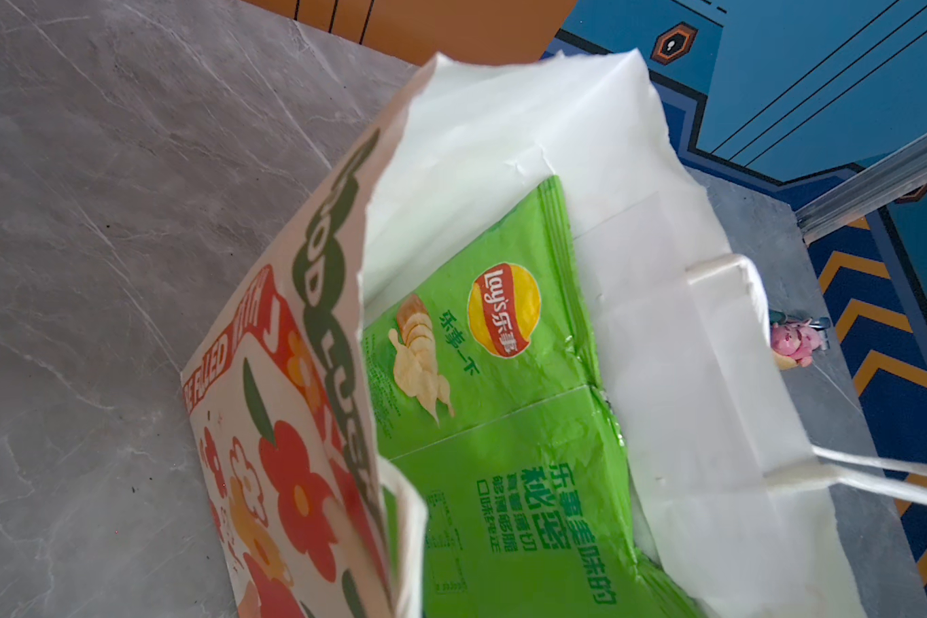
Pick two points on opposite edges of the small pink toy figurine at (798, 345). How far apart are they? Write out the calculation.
True size ≈ 5.8 cm
Edges: (791, 320), (805, 367)
Size in pixels = √((805 − 791)² + (367 − 320)²) = 49 px
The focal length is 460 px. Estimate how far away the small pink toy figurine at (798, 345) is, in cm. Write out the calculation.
Depth = focal length × true size ÷ size in pixels = 460 × 5.8 ÷ 49 = 54.4 cm
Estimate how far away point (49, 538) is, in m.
0.275
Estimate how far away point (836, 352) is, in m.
0.657
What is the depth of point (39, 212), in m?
0.329
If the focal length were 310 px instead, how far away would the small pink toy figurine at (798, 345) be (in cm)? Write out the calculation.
Depth = focal length × true size ÷ size in pixels = 310 × 5.8 ÷ 49 = 36.7 cm
